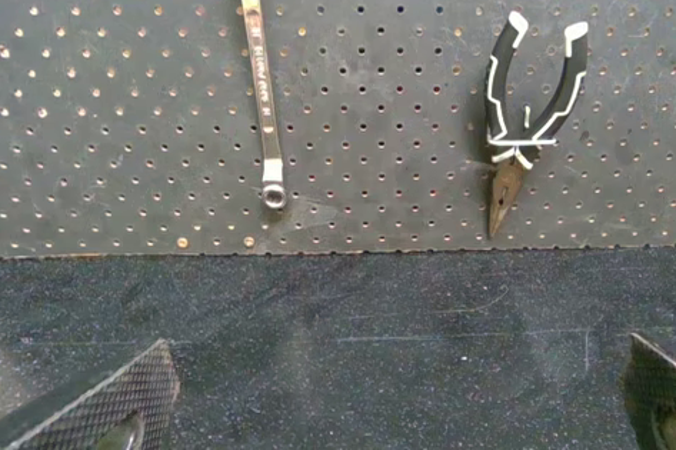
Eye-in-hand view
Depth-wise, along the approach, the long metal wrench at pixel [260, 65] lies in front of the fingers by 23.8 cm.
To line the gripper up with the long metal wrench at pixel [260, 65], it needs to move 9.9 cm left.
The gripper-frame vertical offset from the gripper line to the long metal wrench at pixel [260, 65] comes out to 1.4 cm up.
